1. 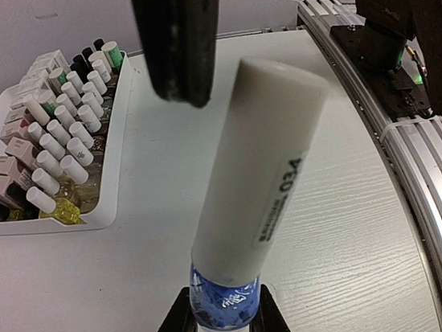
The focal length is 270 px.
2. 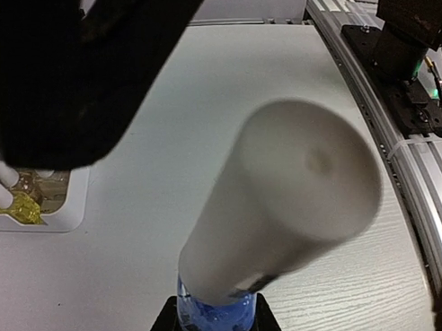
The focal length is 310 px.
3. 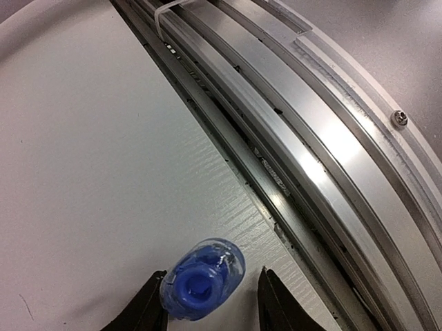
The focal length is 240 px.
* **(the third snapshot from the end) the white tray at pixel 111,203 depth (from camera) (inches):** 10.3
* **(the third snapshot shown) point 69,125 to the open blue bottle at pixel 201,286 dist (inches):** 5.1
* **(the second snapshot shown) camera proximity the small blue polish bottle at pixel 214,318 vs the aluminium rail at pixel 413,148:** small blue polish bottle
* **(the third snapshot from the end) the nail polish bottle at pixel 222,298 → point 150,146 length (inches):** 10.8
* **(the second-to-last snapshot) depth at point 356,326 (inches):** 8.0
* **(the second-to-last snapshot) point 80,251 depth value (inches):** 9.2
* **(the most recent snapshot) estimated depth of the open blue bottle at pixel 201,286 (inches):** 2.5
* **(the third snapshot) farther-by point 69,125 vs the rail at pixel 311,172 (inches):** 1.0
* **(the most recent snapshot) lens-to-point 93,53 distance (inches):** 6.2
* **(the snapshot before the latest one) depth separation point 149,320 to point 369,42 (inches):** 6.4
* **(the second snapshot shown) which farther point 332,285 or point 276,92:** point 276,92
